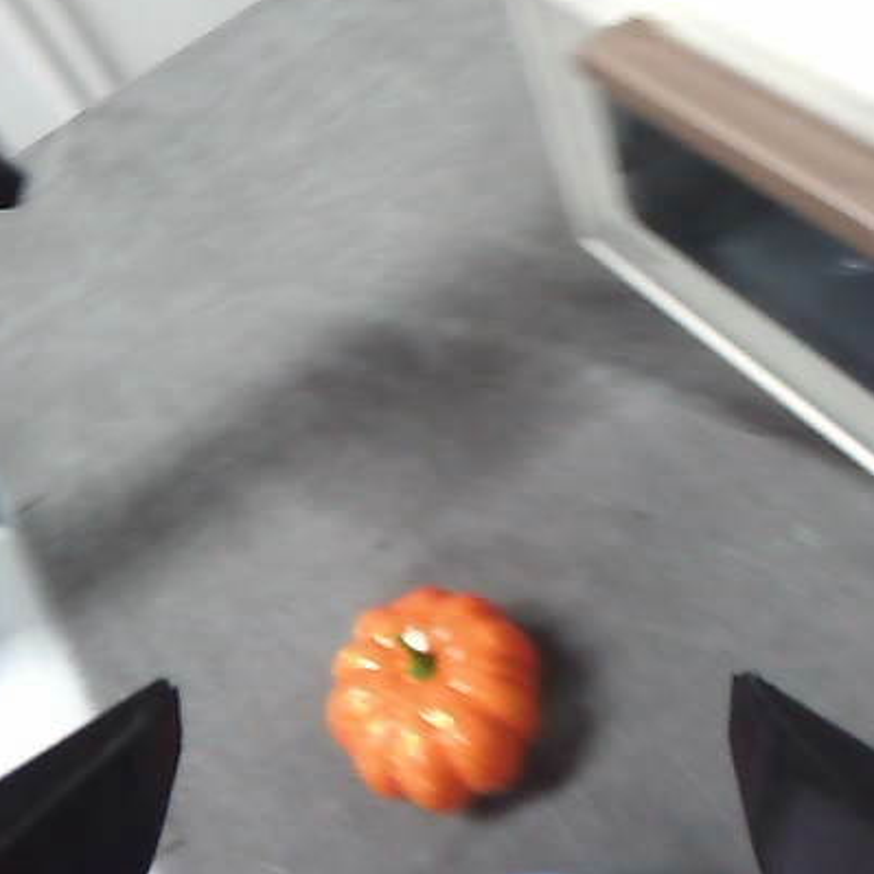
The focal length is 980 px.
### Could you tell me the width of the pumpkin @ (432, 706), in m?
approximately 0.085 m

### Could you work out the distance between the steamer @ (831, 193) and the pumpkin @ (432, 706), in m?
approximately 0.219 m

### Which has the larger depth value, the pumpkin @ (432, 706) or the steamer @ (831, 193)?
the pumpkin

